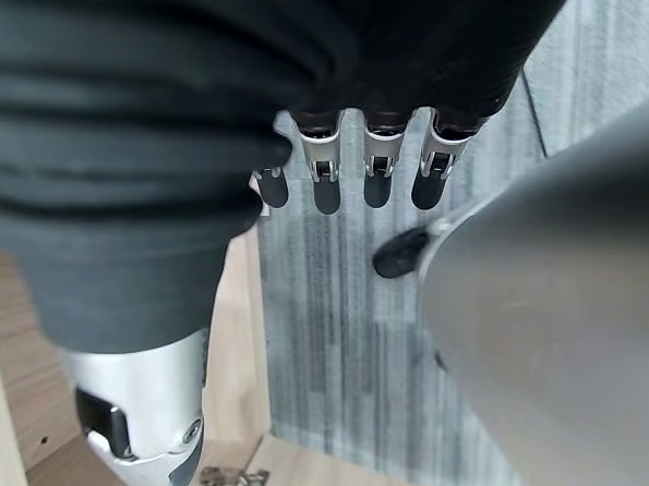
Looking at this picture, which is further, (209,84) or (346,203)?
(346,203)

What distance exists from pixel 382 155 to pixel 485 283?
0.239 feet

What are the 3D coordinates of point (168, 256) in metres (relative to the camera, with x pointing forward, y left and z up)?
(0.058, 0.027, -0.002)

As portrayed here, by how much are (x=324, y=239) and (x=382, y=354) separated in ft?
0.846

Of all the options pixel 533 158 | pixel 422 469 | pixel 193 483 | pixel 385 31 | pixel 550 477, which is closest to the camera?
pixel 385 31

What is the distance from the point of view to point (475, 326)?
0.136 m

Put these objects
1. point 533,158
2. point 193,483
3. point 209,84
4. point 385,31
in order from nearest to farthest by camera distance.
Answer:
point 209,84
point 385,31
point 193,483
point 533,158

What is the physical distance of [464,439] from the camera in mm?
691

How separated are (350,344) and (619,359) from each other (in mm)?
611

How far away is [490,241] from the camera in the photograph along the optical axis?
3.65 inches

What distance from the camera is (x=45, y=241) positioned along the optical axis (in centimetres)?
4.9

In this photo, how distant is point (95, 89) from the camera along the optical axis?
0.149 ft

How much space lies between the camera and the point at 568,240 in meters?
0.093

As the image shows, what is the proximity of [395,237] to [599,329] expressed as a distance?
53.8 cm

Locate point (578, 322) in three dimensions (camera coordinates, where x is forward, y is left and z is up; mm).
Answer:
(102, -73, -23)

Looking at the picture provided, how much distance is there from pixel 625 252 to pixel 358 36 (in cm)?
8.8

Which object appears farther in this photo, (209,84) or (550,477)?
(550,477)

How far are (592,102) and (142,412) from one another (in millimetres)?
706

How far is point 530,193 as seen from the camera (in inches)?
3.35

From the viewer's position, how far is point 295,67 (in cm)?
6.3

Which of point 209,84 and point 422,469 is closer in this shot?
point 209,84

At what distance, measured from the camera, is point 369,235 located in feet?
2.078

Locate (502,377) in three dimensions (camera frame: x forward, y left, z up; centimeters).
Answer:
(12.7, -6.5, -4.9)
